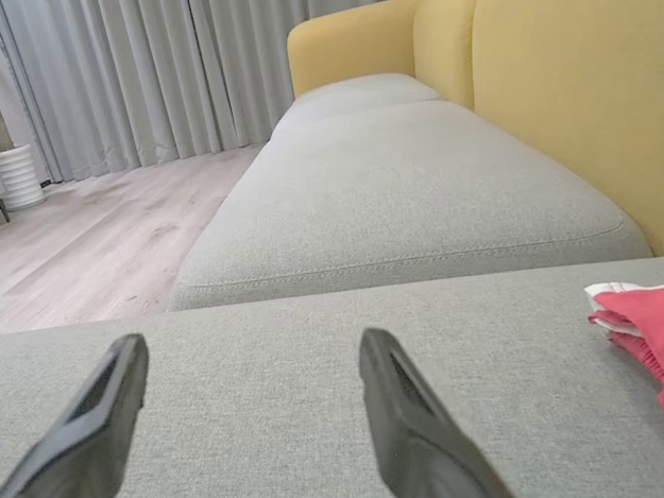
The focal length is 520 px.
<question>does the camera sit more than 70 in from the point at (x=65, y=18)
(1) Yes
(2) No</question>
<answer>1</answer>
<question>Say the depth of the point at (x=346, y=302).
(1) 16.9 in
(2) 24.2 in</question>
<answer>1</answer>
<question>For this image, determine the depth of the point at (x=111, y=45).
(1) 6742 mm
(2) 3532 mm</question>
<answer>2</answer>
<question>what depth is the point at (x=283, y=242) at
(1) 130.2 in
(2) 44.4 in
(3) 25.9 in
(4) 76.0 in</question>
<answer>3</answer>
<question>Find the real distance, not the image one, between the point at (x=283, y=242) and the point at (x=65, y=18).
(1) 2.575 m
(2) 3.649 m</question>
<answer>2</answer>
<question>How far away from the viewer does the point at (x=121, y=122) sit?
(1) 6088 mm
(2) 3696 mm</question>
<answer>2</answer>
